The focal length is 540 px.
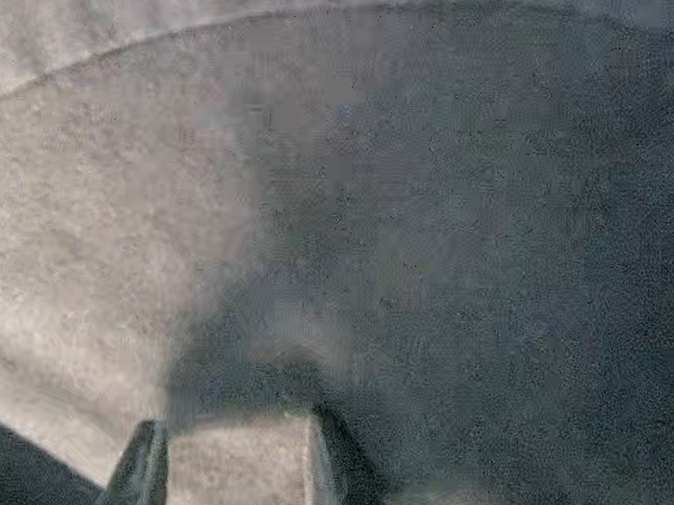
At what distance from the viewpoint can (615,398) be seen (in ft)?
0.286

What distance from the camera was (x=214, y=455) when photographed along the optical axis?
0.108 meters

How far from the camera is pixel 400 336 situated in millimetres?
90

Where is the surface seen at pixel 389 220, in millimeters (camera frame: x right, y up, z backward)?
(7, 5, -81)

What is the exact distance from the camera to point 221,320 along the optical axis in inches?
3.73

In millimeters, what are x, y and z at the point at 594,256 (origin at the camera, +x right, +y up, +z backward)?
(32, 0, -79)

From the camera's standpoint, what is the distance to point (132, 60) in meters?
0.074

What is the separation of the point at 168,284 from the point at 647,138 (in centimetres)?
7.1

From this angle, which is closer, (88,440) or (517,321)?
(517,321)

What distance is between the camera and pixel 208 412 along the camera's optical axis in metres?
0.104

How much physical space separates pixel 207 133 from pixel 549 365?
57mm

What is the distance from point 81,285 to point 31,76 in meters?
0.037

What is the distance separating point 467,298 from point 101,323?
6.4cm

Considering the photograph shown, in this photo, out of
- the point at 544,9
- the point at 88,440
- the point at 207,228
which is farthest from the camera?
the point at 88,440

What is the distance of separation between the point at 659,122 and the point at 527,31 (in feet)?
0.057

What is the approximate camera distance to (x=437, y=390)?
9.2 cm

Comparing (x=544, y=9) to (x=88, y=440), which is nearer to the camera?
(x=544, y=9)

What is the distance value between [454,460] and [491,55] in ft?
0.194

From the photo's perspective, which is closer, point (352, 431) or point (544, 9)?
point (544, 9)

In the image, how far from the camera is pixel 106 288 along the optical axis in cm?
9.5

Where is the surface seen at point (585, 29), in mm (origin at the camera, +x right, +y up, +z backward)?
(28, 24, -66)

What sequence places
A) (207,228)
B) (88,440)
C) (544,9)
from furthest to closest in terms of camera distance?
(88,440) → (207,228) → (544,9)

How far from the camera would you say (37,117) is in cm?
7.9
